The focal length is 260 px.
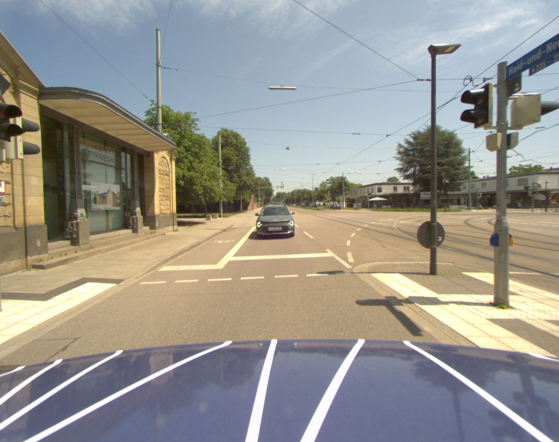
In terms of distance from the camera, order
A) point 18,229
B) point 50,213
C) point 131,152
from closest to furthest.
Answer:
1. point 18,229
2. point 50,213
3. point 131,152

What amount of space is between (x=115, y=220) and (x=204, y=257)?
4955 mm

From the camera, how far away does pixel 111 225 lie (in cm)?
1055

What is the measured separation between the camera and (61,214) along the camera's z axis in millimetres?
7547

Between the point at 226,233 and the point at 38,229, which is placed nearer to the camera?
the point at 38,229

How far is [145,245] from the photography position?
10405mm

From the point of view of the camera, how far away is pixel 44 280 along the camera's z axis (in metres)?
5.69

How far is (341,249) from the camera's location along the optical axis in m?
8.78

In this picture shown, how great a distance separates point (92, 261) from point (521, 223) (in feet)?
77.5

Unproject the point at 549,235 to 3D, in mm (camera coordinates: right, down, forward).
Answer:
(12023, 601, 11787)

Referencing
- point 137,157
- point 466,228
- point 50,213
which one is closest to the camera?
point 50,213

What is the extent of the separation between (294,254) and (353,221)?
14.0 m

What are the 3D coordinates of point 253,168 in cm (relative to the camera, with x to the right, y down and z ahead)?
(-473, -938, 4517)

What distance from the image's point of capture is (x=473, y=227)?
1494cm

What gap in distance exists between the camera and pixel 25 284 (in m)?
5.37

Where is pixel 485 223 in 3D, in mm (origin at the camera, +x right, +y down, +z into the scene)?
(13587, 155, 17340)

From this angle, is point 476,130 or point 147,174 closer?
point 476,130

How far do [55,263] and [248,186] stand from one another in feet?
126

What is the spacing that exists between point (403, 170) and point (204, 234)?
5481 cm

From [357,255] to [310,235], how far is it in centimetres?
502

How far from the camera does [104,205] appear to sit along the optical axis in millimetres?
9515

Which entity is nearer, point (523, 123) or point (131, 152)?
point (523, 123)

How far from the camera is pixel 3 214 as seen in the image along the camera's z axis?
5.47 meters
